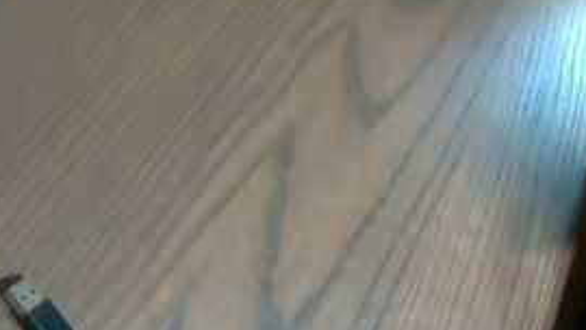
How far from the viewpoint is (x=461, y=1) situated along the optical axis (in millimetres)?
473

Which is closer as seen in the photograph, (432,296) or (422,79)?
(432,296)

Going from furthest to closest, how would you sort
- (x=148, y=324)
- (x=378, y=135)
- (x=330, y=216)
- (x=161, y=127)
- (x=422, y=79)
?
(x=422, y=79) → (x=378, y=135) → (x=330, y=216) → (x=161, y=127) → (x=148, y=324)

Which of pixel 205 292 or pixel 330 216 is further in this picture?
pixel 330 216

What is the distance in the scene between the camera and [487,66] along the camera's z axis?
464mm

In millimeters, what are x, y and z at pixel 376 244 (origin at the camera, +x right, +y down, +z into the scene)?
(44, 42, 376)

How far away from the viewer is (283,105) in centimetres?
37.8

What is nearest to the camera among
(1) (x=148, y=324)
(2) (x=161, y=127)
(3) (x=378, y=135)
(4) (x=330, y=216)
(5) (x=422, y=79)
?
(1) (x=148, y=324)

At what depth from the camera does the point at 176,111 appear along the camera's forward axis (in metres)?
0.347

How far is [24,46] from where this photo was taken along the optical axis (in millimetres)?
322

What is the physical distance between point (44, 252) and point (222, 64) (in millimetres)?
134

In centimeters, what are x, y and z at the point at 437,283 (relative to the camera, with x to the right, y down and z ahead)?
(7.7, 6.4, 38.5)

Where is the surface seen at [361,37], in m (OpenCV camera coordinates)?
(0.040, -0.076, 0.421)

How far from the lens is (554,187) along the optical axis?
45.4 cm

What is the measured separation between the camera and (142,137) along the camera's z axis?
334 millimetres

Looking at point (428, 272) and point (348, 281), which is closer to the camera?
point (348, 281)

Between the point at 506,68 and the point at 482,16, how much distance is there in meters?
0.039

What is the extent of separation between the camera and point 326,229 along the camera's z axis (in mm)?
365

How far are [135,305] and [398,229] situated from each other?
15.1cm

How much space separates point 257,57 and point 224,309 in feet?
0.449

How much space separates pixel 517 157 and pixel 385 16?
121mm

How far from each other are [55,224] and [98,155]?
3.8cm

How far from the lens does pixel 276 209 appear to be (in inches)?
13.97
